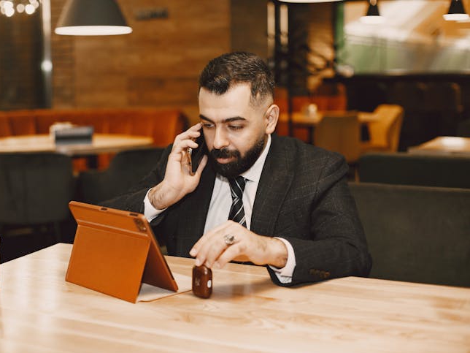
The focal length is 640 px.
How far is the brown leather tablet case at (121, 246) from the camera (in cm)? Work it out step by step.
Endpoints: (65, 278), (174, 278)
Physical size ~ 25.4 cm
Apparent size = 174 - 65 = 109 px
Distance = focal length * physical size / apparent size = 640 * 25.4 / 109 = 149.1 cm
